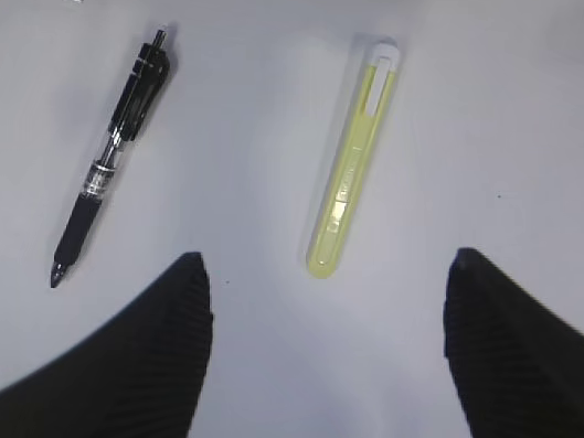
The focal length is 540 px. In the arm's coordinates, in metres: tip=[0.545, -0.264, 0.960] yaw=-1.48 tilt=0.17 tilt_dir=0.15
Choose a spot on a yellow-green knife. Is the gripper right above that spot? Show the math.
Yellow-green knife: pixel (360, 135)
Going straight down, the gripper lands at: (320, 118)
Error right in the picture ≈ 0.020 m
Error up in the picture ≈ -0.007 m
Picture right, in the arm's axes = (cos(yaw), sin(yaw)) = (cos(-1.48), sin(-1.48)) = (0.091, -0.996)
Picture up, in the arm's axes = (-sin(yaw), cos(yaw)) = (0.996, 0.091)
Move = error right * picture right + error up * picture up = 0.020 * (0.091, -0.996) + (-0.007) * (0.996, 0.091) = (-0.005, -0.021) m
Target = tip + move = (0.545, -0.264) + (-0.005, -0.021) = (0.540, -0.285) m
Distance to move = sqrt((-0.005)^2 + (-0.021)^2) = 0.022 m
Lined up (within 0.02 m)? 0.022 >= 0.02, so no
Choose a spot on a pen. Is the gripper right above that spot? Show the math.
Pen: pixel (151, 68)
Going straight down, the gripper lands at: (320, 118)
Error right in the picture ≈ -0.083 m
Error up in the picture ≈ 0.026 m
Picture right, in the arm's axes = (cos(yaw), sin(yaw)) = (cos(-1.48), sin(-1.48)) = (0.091, -0.996)
Picture up, in the arm's axes = (-sin(yaw), cos(yaw)) = (0.996, 0.091)
Move = error right * picture right + error up * picture up = -0.083 * (0.091, -0.996) + 0.026 * (0.996, 0.091) = (0.018, 0.085) m
Target = tip + move = (0.545, -0.264) + (0.018, 0.085) = (0.563, -0.179) m
Distance to move = sqrt(0.018^2 + 0.085^2) = 0.087 m
Lined up (within 0.02 m)? 0.087 >= 0.02, so no
